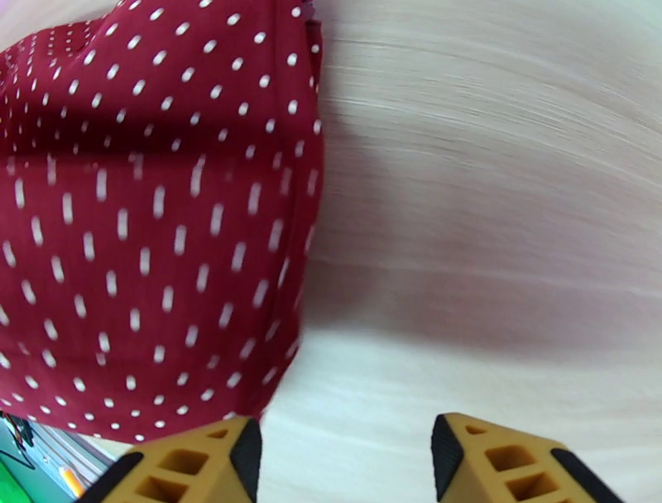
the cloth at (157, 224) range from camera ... 10 centimeters
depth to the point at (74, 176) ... 9 centimeters
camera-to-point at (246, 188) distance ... 11 centimeters
